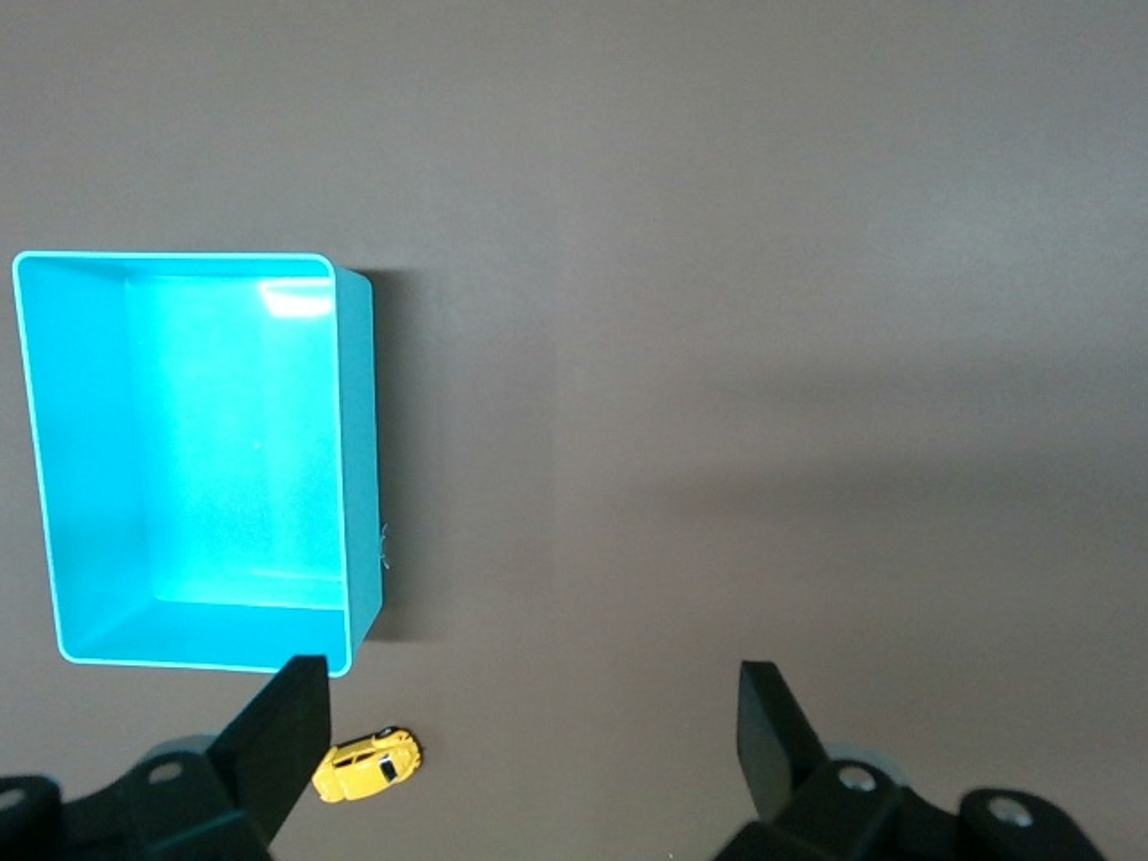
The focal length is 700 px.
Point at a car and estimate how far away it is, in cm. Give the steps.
Location: (365, 766)
Endpoints: (315, 784), (420, 747)
Apparent size = sqrt((420 - 315)**2 + (784 - 747)**2) = 111 px
Actual size ~ 10.7 cm
Depth = focal length * actual size / apparent size = 700 * 10.7 / 111 = 67.5 cm
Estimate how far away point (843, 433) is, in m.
0.58
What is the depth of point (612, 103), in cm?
55.0
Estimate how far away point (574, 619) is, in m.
0.63
